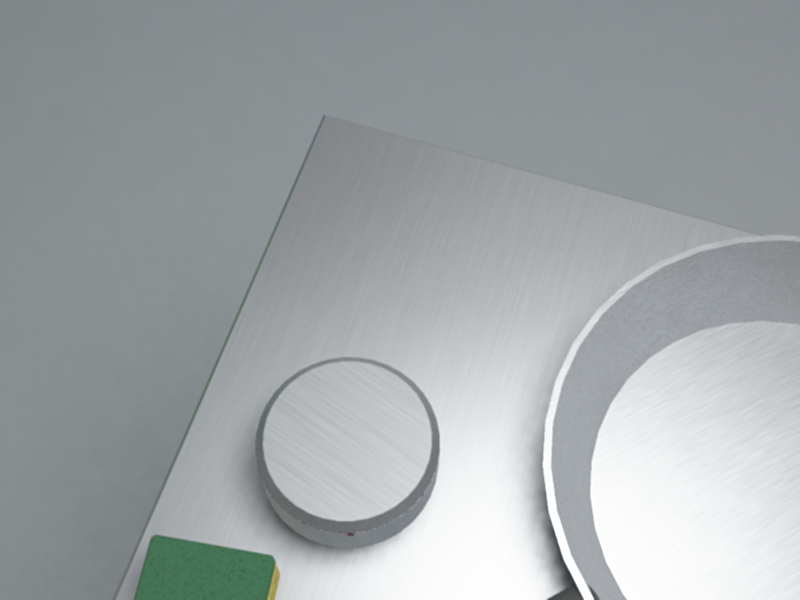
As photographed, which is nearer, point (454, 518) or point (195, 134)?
point (454, 518)

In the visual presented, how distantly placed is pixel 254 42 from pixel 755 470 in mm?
1042

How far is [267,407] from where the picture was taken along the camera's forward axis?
548mm

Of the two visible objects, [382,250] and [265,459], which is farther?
[382,250]

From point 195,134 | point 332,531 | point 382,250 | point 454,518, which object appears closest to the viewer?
point 332,531

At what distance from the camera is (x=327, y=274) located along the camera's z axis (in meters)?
0.616

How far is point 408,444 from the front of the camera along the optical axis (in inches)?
21.16

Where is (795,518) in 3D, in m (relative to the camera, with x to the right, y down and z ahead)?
(0.186, 0.103, 0.554)

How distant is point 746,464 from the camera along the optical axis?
0.566m

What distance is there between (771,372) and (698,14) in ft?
3.268

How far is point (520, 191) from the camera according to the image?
25.17 inches

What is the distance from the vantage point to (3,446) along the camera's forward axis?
1.223 metres

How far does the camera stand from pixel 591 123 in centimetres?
140.7

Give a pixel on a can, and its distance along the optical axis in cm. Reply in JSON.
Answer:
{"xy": [348, 452], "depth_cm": 53.6}

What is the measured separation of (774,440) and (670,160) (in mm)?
856

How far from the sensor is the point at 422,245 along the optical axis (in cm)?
62.4

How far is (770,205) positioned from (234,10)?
69.4 cm

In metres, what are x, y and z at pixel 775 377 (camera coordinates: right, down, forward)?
(0.186, 0.038, 0.586)
